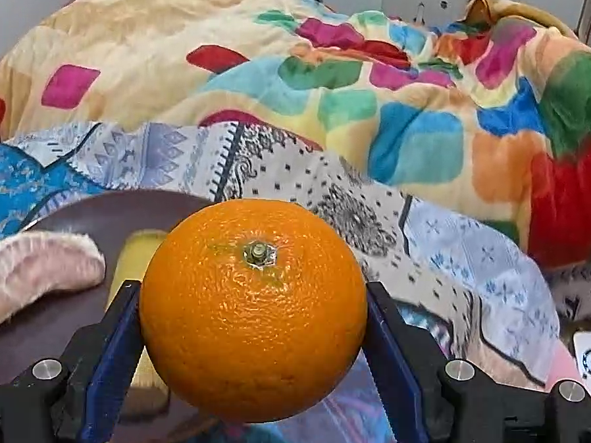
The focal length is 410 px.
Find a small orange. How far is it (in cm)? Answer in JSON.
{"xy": [252, 290], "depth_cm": 9.3}
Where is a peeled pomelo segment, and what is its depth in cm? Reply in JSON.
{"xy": [6, 276], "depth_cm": 21.1}
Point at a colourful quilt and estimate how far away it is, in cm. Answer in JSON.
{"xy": [497, 118], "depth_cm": 51.6}
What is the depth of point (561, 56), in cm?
46.0
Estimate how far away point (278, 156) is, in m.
0.411
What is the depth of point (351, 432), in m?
0.172
